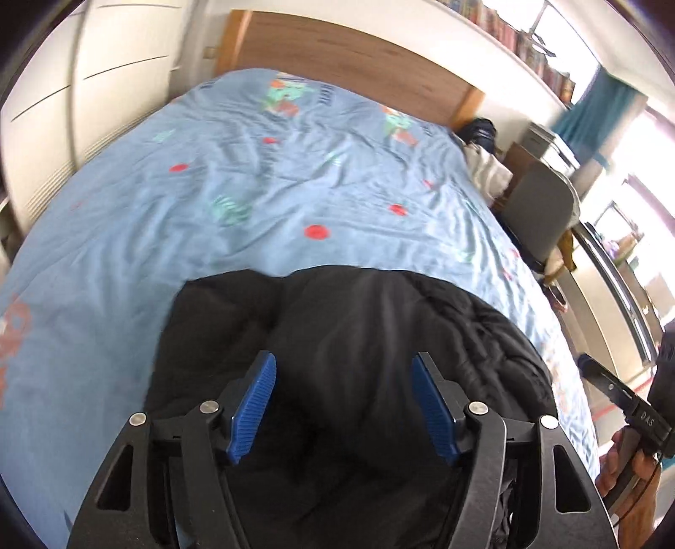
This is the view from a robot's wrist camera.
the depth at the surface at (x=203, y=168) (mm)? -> Approximately 464 mm.
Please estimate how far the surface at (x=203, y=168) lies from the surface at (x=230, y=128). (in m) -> Approximately 0.286 m.
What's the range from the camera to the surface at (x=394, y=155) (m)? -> Approximately 0.872 m.
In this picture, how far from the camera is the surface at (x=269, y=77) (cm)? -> Approximately 90.5 cm.
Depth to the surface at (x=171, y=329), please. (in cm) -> Approximately 19.9 cm.
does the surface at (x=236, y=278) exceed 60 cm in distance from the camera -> No.
